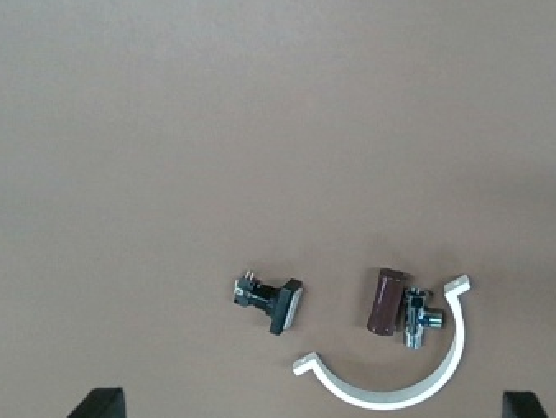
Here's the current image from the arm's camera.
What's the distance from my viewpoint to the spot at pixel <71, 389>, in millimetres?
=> 723
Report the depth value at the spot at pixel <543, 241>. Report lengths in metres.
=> 0.606
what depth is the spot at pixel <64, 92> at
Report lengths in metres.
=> 0.653
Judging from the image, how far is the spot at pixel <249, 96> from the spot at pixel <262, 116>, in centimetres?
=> 2.3
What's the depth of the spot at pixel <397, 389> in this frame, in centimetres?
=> 66.4
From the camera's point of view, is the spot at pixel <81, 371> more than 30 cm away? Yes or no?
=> Yes.
